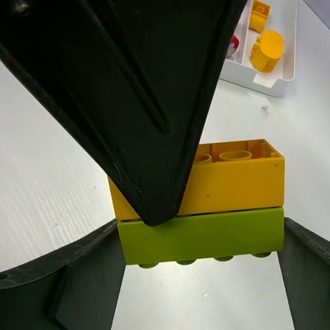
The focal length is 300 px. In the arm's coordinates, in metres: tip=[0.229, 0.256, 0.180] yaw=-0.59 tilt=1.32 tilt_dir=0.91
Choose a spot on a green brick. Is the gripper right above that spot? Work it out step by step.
Green brick: pixel (200, 237)
Spot straight below the gripper: (201, 223)
Offset right in the picture ~ -0.007 m
Offset up in the picture ~ -0.014 m
Picture right, in the arm's axes = (cos(yaw), sin(yaw)) = (cos(-0.59), sin(-0.59)) = (0.831, -0.556)
Picture up, in the arm's axes = (-sin(yaw), cos(yaw)) = (0.556, 0.831)
Move = offset right * picture right + offset up * picture up = -0.007 * (0.831, -0.556) + (-0.014) * (0.556, 0.831) = (-0.014, -0.008) m
New position = tip + move = (0.229, 0.256) + (-0.014, -0.008) = (0.215, 0.248) m
Distance to move = sqrt((-0.014)**2 + (-0.008)**2) = 0.016 m
Lined up (within 0.02 m)? 0.016 < 0.02, so yes
